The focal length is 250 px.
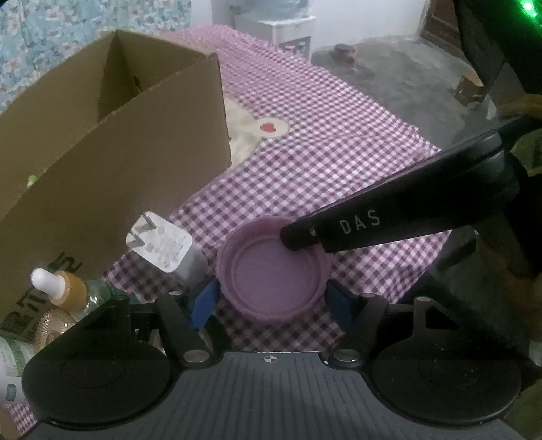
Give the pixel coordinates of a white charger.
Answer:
[166, 249]

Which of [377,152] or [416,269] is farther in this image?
[377,152]

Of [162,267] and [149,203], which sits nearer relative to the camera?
[162,267]

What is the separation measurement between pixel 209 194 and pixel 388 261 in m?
0.16

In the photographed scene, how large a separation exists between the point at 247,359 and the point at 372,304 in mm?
55

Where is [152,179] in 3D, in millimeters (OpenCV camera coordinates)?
(-82, -30, 159)

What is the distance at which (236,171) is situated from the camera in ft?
0.73

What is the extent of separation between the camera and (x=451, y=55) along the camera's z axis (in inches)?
64.05

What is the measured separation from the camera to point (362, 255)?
186 mm

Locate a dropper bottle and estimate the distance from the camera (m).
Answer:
(61, 288), 0.090 m

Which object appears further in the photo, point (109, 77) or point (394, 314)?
point (109, 77)

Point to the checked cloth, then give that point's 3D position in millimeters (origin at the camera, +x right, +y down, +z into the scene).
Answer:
(322, 162), at (46, -56, 230)

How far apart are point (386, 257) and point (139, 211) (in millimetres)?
191

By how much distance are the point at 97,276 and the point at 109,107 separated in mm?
229

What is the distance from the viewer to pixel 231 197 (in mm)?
210

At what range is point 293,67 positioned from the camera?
12.52 inches

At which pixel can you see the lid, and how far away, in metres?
(273, 276), 0.155 metres

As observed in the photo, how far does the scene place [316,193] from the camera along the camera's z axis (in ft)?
0.70

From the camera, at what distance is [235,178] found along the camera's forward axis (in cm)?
21.9

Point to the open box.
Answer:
(112, 142)

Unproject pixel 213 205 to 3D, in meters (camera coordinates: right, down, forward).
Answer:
(-0.049, -0.015, 0.206)

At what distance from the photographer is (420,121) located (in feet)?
3.42
